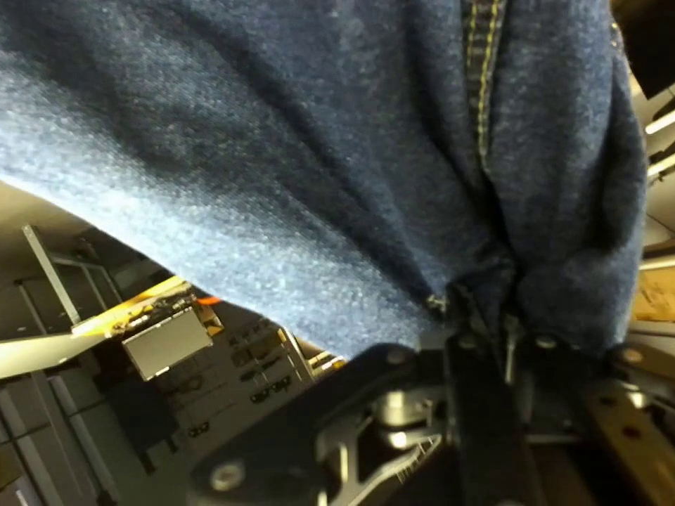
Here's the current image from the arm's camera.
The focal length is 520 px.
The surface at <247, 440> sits 95 mm from the camera.
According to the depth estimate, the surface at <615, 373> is 111 mm from the camera.
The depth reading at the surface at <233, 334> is 5486 mm.
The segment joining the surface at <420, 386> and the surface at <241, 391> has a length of 5618 mm.
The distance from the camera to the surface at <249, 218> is 157 mm.
